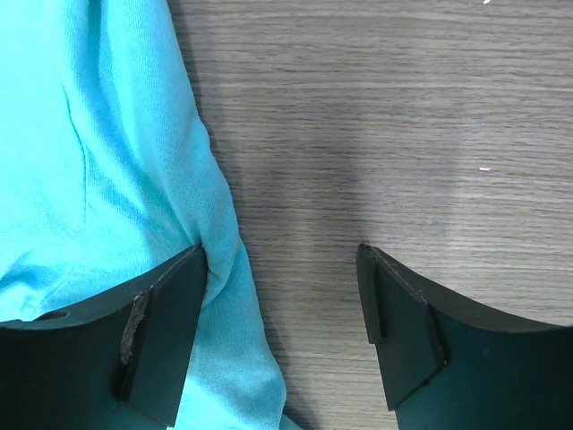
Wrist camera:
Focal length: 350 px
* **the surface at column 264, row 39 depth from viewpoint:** 13.9 cm
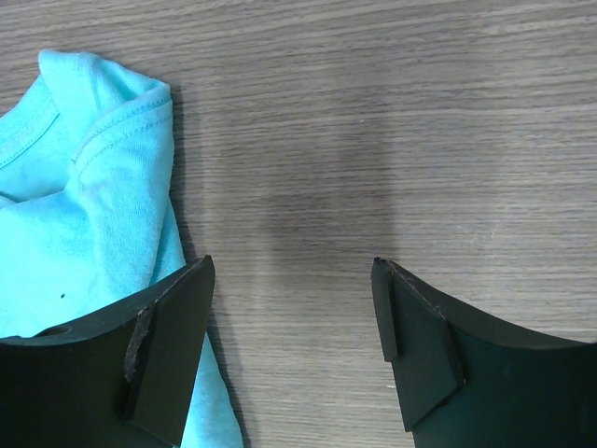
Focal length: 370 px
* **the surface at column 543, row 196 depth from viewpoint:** 15.4 cm
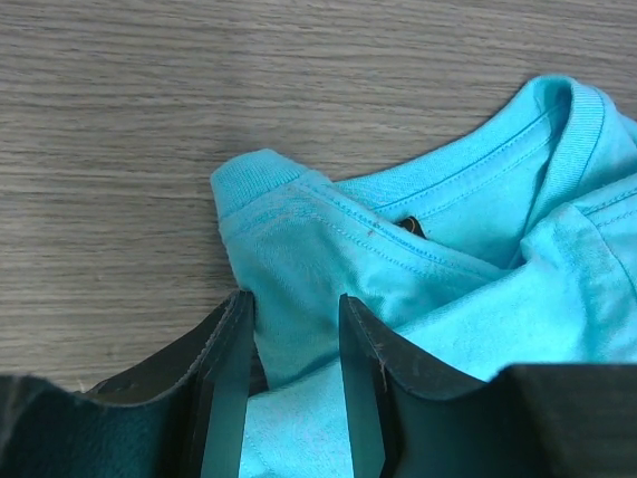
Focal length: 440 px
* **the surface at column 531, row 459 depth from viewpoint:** 3.3 cm
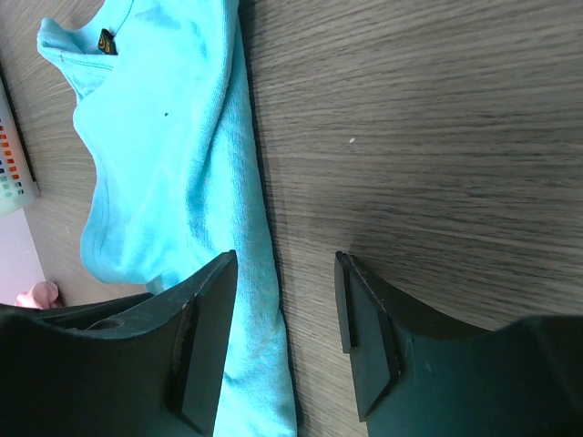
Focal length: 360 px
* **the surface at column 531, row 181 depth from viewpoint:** 9.9 cm
